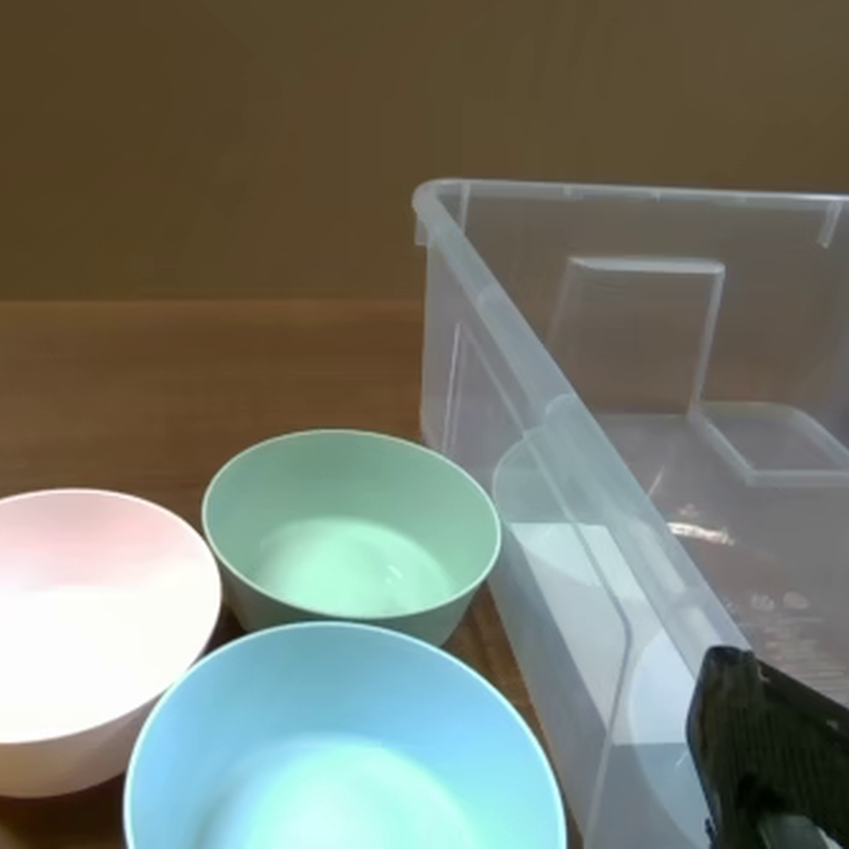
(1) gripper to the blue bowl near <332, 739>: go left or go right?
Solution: right
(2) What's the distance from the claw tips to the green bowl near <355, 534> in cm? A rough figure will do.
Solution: 29
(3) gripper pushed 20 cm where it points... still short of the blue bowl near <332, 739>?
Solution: No.
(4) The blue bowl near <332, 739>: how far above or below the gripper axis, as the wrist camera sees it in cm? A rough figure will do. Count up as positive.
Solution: -15
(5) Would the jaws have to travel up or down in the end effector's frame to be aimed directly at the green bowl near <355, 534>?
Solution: down
